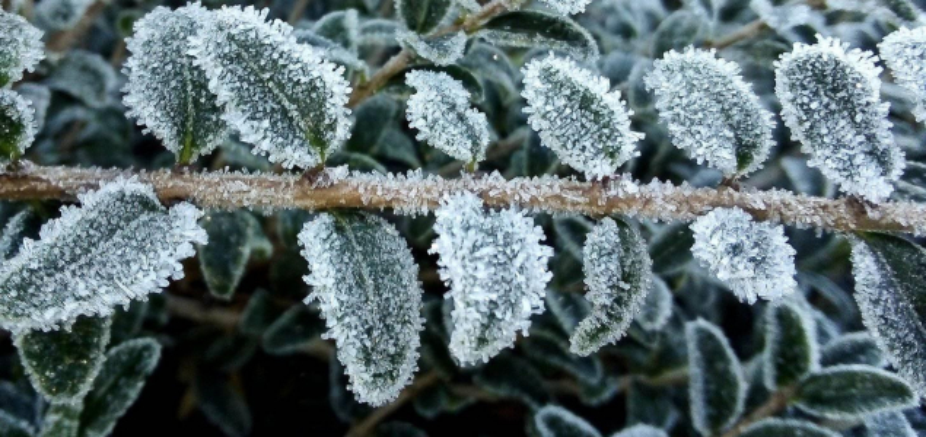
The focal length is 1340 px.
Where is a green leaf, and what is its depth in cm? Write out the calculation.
Pixel: (611, 284)
Opposite edges: (597, 350), (626, 223)
Apparent size = √((626 - 597)² + (350 - 223)²) = 130 px
True size ≈ 1.8 cm
Distance = focal length × true size / apparent size = 1340 × 1.8 / 130 = 18.6 cm
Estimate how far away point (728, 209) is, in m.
0.184
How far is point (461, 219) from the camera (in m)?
0.177
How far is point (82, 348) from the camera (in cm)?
19.9
